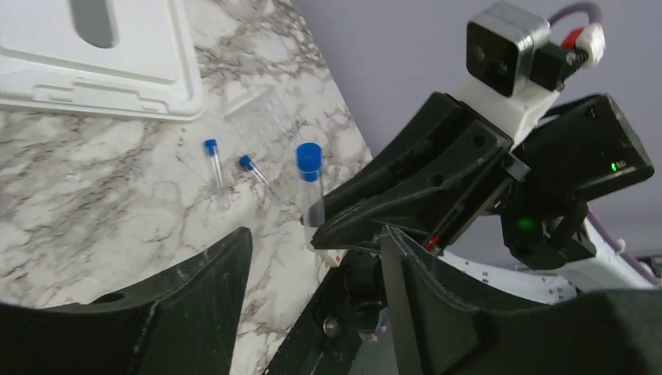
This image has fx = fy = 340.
**Question:** To move the view from the white lid over to the blue cap near <309, 150>, should the camera pan right or left?
**Answer:** Right

**Question:** Claim one: the white lid sits left of the blue cap near <309, 150>. Claim two: the white lid sits right of the blue cap near <309, 150>. Which claim is false, the second claim or the first claim?
**Answer:** The second claim

**Question:** Is the thin blue-capped tube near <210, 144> closest to the left or right edge of the photo?
**Answer:** Left

**Question:** Pushing a blind up over this picture from the bottom, which disappears first: the blue cap near <309, 150> or the white lid?
**Answer:** The blue cap

**Question:** In a per-half count of items, which half's total, right or left, does the thin blue-capped tube not add to?
**Answer:** Right

